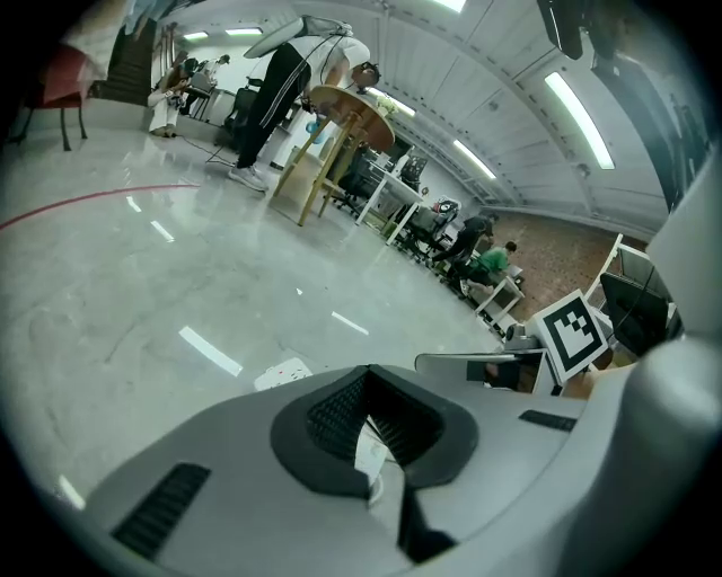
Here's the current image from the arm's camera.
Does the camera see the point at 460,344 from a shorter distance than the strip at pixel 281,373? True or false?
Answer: false
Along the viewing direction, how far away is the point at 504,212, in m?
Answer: around 3.656m
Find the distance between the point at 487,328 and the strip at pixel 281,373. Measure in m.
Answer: around 2.622m
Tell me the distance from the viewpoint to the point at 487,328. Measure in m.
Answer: around 2.020m
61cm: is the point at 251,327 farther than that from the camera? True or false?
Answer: false
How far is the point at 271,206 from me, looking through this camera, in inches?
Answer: around 34.2in
